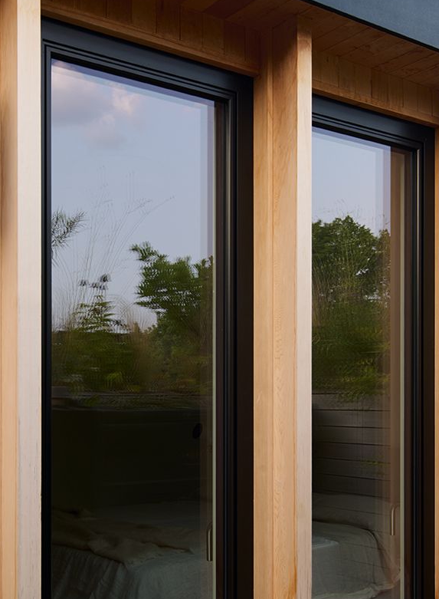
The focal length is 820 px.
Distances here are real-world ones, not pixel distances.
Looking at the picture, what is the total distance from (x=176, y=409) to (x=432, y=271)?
143 cm

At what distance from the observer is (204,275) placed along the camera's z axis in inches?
118

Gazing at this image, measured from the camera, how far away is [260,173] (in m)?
3.07

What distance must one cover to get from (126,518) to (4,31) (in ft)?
5.05

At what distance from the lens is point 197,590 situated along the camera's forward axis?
2871 mm

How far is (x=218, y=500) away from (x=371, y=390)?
887 millimetres

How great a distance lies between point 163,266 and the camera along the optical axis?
2.90 m

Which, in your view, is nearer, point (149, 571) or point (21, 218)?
point (21, 218)

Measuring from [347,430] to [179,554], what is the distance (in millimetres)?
907

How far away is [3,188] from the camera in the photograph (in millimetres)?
2413

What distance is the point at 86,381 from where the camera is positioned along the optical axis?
268cm

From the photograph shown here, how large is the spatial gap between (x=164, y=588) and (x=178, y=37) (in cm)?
189

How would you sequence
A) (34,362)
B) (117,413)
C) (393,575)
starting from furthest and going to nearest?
1. (393,575)
2. (117,413)
3. (34,362)

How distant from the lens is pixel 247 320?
304cm

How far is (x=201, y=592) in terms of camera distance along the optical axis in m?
2.88

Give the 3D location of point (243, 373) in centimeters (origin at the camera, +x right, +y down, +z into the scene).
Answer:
(9, 27, 301)

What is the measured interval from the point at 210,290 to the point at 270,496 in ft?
2.53

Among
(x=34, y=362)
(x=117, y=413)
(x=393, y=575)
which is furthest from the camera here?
(x=393, y=575)

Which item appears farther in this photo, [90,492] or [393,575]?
[393,575]

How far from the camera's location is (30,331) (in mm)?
2305

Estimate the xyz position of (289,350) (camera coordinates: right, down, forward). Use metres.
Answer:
(0.25, 0.18, 2.87)

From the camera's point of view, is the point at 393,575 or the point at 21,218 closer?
the point at 21,218

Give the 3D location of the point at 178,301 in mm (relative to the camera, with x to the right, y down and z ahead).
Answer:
(-141, 10, 2920)
